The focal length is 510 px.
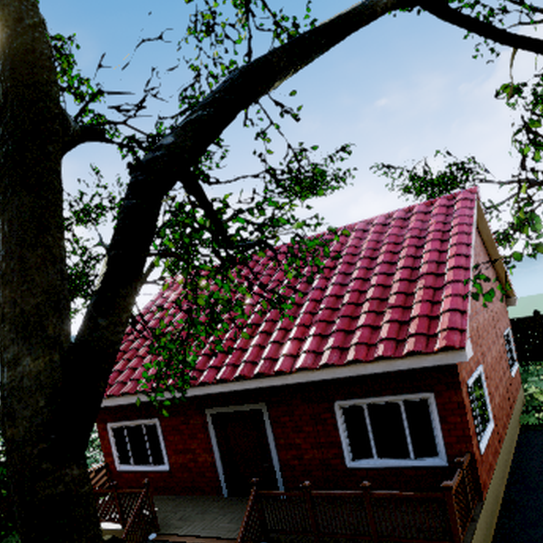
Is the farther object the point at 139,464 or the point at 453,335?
the point at 139,464

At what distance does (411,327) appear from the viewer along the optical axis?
31.3 feet

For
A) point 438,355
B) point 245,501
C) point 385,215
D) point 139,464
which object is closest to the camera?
point 438,355

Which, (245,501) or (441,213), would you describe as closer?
(245,501)

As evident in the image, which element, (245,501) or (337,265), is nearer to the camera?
(245,501)

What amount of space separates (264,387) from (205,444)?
2368 mm

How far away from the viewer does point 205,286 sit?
236 inches

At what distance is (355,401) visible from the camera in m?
10.1

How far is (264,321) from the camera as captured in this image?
1232 centimetres

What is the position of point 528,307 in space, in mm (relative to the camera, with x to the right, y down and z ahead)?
(28862, 4468, 59284)

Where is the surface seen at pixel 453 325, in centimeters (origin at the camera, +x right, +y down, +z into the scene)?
(317, 101, 903)

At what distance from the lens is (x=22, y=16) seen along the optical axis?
10.6 feet

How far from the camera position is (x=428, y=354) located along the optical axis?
29.1ft

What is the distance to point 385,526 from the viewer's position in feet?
26.0

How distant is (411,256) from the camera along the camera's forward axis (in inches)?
469

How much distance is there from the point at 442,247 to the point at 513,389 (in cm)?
668

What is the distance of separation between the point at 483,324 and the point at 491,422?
2606 mm

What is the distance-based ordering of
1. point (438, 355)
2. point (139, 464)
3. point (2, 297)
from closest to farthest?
point (2, 297) < point (438, 355) < point (139, 464)

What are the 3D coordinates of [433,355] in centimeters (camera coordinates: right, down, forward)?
(278, 151, 883)

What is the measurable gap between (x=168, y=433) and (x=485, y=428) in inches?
296

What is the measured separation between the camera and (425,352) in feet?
29.0

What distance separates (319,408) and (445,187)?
12.5 metres

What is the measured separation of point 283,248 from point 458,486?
30.7 feet
